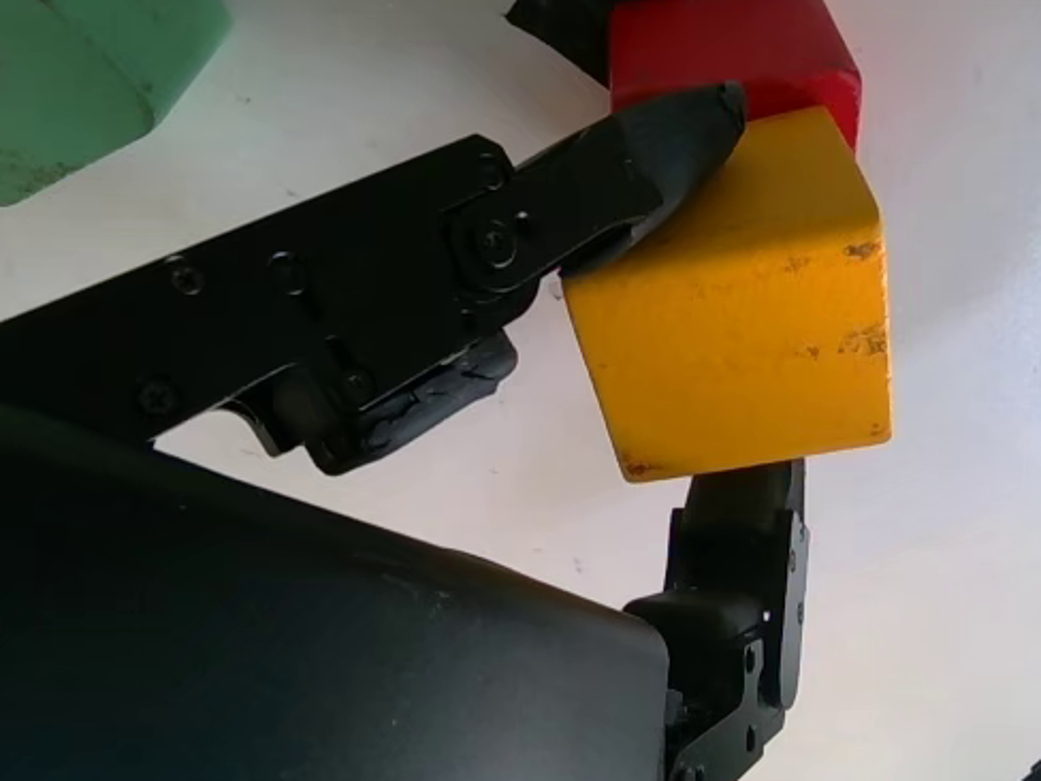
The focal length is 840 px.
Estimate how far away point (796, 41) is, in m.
0.158
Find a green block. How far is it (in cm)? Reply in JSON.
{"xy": [56, 26], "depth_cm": 14.5}
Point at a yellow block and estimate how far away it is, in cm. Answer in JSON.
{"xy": [734, 340], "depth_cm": 11.7}
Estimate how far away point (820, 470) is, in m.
0.300
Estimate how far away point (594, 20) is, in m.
0.190
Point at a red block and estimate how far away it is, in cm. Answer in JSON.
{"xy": [766, 37], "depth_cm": 16.2}
